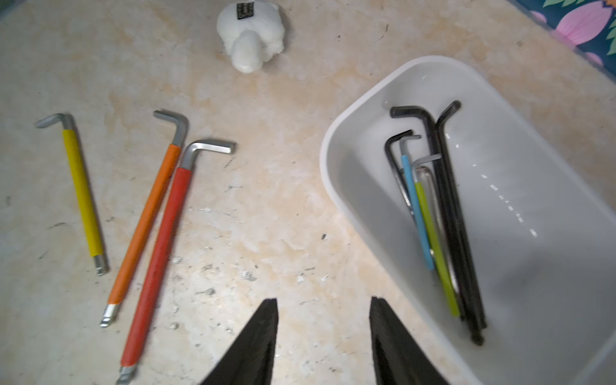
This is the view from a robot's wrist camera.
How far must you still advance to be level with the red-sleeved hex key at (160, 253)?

about 0.102 m

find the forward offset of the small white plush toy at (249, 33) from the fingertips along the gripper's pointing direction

about 0.183 m

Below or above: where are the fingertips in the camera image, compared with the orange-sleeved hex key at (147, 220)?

below

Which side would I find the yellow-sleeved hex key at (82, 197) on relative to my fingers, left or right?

left

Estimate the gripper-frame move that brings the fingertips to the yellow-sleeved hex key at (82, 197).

0.243 m to the left, 0.020 m down and 0.134 m forward

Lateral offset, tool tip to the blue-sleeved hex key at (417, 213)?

0.103 m to the right

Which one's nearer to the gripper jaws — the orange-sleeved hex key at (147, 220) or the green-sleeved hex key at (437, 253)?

the green-sleeved hex key

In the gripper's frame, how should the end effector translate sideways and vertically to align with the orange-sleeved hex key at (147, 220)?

0.171 m to the left and 0.037 m down

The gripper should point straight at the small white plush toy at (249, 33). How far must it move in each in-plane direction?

0.063 m to the left and 0.120 m up

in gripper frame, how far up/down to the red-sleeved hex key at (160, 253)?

0.061 m down

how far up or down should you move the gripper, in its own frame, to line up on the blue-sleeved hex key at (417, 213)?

0.028 m down

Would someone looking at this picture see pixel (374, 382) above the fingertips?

no

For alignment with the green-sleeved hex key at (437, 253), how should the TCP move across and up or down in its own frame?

0.118 m to the right and 0.056 m down

